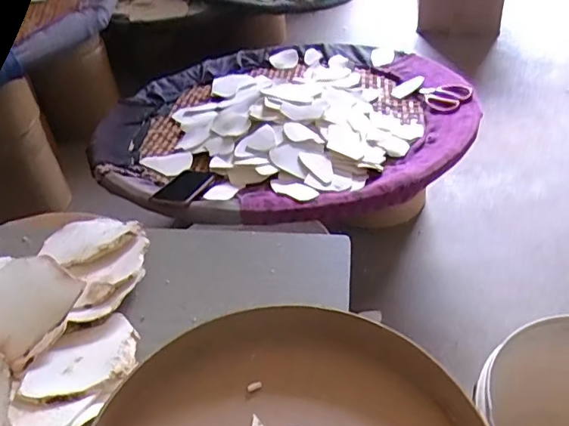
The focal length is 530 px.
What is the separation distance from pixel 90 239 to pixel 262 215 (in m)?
0.370

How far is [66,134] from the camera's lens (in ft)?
5.604

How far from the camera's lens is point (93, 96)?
1642 mm

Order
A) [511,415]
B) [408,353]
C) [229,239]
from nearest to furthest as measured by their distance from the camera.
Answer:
1. [408,353]
2. [229,239]
3. [511,415]

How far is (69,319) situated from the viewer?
510 mm

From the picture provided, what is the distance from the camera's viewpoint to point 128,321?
535 mm

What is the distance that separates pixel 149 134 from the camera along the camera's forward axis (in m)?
1.281

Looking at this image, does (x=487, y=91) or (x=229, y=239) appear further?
(x=487, y=91)

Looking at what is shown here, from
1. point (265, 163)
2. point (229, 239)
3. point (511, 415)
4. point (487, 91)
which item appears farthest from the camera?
point (487, 91)

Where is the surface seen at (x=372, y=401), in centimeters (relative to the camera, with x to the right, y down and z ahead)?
(7.6, 16.3, 45.5)

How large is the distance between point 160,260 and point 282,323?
18.2cm

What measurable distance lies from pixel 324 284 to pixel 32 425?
1.019ft

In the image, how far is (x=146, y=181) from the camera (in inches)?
42.33

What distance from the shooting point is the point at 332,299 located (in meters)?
0.581

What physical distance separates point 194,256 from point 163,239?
4.7 centimetres

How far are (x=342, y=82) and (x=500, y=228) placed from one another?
527 millimetres

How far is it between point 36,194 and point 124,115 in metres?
0.344

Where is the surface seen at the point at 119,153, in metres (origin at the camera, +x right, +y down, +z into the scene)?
(-0.373, -0.134, 1.191)

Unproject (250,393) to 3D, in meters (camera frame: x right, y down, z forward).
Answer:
(-0.030, 0.159, 0.465)

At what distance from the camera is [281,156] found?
41.37 inches

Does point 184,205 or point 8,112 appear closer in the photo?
point 184,205

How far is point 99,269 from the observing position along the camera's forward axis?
0.560 meters

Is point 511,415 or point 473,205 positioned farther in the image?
point 473,205
